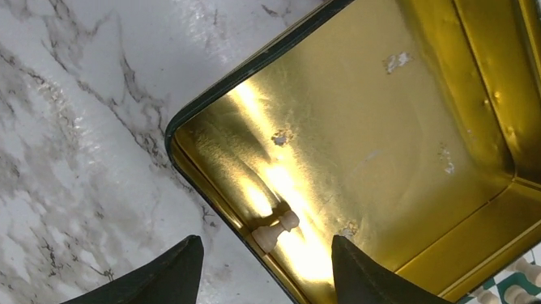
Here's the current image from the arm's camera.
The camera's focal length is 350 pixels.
* **forward distance from fingertips along the tool axis to the shiny gold rectangular tray at [385, 126]:** 8.5 centimeters
* **the pawn at [266, 234] from gripper fingertips:** 5.2 centimeters
* **the shiny gold rectangular tray at [385, 126] sideways correction:** right 7.0 centimeters
